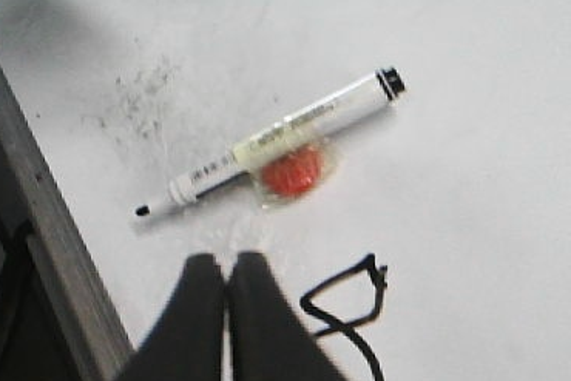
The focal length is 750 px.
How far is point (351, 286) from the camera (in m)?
0.32
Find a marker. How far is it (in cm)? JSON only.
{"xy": [368, 94], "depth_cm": 34.7}
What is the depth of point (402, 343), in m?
0.30
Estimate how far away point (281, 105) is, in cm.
37.4
